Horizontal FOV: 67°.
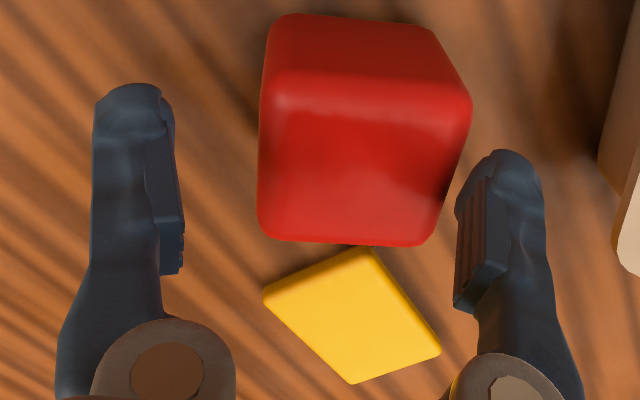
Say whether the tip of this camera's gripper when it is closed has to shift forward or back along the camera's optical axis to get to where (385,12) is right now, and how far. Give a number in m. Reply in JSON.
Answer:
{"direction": "forward", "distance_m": 0.024}

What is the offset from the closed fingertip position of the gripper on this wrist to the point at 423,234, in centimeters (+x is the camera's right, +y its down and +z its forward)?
(2.7, 2.2, 1.2)

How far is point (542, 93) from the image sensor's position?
16.6 cm

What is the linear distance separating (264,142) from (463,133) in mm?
48

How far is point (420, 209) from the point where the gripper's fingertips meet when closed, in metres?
0.029

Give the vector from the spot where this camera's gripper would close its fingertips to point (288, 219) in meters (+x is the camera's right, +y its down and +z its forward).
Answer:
(-0.010, 0.017, 0.006)

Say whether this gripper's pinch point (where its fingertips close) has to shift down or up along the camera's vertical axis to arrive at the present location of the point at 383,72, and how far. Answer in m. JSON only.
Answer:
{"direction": "up", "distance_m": 0.018}

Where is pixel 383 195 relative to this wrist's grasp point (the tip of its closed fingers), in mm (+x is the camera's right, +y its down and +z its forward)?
(15, 11, 2)

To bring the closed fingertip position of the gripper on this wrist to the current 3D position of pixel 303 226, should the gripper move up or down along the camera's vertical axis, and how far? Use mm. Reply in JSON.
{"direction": "down", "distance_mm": 19}

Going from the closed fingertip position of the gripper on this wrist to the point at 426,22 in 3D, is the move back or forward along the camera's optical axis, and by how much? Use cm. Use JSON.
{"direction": "forward", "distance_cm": 2.6}

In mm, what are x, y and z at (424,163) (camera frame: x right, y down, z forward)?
(26, -9, 118)

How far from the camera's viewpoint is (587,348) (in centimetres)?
26.5

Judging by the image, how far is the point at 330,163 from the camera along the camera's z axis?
11.7 centimetres

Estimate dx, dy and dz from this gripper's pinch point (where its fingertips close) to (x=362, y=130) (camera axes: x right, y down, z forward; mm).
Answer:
(8, -4, -11)

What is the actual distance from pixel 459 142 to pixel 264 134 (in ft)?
0.154

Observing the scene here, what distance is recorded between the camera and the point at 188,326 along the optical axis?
69mm

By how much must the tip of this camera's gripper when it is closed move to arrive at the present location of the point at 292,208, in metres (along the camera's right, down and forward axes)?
(-0.009, 0.014, 0.004)

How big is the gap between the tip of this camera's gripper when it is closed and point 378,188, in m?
0.016

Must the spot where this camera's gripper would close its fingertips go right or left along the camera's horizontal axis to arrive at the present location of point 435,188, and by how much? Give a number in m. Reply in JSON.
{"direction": "right", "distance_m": 0.028}

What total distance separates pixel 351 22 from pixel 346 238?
0.061 meters
